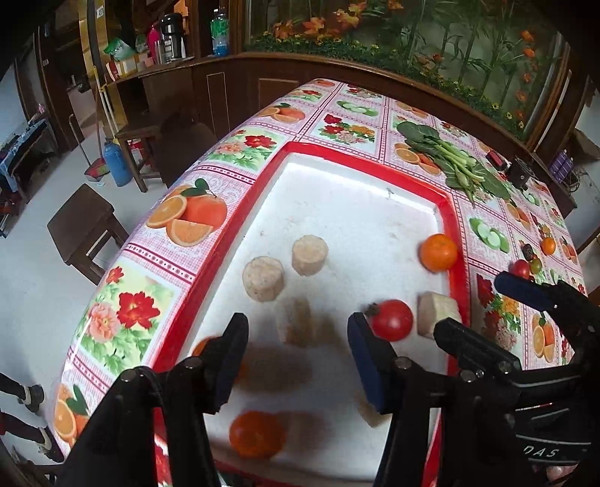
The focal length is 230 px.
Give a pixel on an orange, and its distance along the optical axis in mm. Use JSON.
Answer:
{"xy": [438, 252], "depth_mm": 177}

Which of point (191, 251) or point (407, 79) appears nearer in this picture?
point (191, 251)

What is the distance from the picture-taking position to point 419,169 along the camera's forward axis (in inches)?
11.43

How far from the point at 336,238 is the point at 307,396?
5.32 inches

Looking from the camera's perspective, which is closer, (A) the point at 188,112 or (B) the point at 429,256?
(B) the point at 429,256

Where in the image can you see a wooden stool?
[84,228]

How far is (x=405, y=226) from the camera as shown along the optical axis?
0.730 ft

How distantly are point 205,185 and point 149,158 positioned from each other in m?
1.442

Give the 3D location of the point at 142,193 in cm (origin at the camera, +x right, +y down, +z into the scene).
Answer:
(-100.6, -42.2, 121.5)

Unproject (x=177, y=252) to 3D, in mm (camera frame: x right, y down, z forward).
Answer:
(-103, -5, 181)

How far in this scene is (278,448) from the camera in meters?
0.101

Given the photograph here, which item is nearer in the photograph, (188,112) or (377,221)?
(377,221)

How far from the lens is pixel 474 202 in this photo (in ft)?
0.883

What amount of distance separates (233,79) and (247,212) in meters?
1.276

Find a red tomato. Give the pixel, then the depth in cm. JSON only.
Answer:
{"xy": [392, 319], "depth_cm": 14.3}

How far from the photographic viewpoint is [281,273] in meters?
0.160

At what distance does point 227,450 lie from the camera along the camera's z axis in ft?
0.359

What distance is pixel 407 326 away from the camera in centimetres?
14.4

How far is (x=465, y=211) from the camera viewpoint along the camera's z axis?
254 millimetres

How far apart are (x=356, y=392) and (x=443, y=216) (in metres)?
0.207
